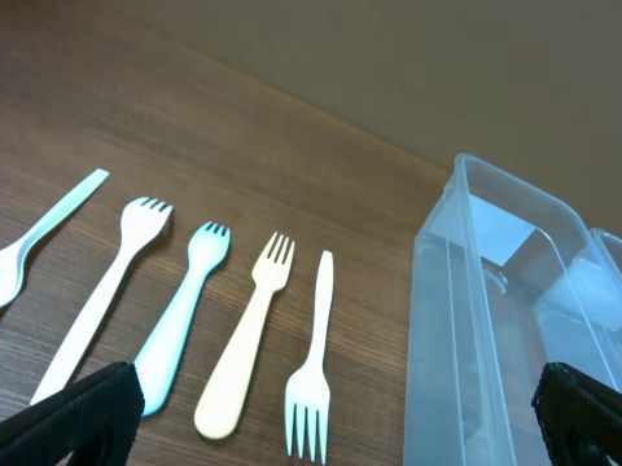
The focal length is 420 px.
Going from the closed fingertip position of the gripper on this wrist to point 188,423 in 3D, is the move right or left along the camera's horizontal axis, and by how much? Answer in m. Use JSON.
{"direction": "left", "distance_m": 0.068}

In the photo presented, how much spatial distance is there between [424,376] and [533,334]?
180 mm

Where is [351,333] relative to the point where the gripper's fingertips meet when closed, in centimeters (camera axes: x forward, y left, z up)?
(20.6, -2.3, -3.8)

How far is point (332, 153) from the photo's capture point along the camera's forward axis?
500mm

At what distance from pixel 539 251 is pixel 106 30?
0.549m

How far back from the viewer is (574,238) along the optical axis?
1.200ft

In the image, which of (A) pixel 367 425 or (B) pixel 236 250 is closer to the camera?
(A) pixel 367 425

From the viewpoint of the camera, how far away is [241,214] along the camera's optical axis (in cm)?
35.6

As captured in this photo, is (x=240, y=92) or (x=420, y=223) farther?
(x=240, y=92)

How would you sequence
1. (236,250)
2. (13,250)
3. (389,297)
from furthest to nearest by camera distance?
1. (389,297)
2. (236,250)
3. (13,250)

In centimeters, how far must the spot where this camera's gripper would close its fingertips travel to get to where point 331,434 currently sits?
16.5

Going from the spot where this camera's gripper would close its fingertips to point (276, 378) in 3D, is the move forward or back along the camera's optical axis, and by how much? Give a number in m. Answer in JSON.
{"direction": "forward", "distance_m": 0.158}

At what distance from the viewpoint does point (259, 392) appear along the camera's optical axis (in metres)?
0.243

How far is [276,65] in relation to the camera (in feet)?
1.851

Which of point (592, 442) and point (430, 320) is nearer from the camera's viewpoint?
point (592, 442)

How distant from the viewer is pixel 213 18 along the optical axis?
0.547 m

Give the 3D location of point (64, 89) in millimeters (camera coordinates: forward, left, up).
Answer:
(394, 222, 129)

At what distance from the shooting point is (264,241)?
0.342 m

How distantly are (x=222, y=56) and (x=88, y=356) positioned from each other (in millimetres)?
459

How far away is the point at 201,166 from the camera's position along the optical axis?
38.4 centimetres

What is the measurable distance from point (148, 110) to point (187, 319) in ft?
0.813

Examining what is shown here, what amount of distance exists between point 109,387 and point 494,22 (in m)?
0.542

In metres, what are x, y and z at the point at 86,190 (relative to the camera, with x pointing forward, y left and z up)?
(0.310, 0.159, 0.030)

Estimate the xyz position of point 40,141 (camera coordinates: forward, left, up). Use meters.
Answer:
(0.332, 0.204, 0.069)

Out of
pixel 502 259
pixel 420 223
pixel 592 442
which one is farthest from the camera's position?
pixel 420 223

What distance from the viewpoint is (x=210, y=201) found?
35.3 centimetres

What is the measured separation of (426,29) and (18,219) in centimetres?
45.8
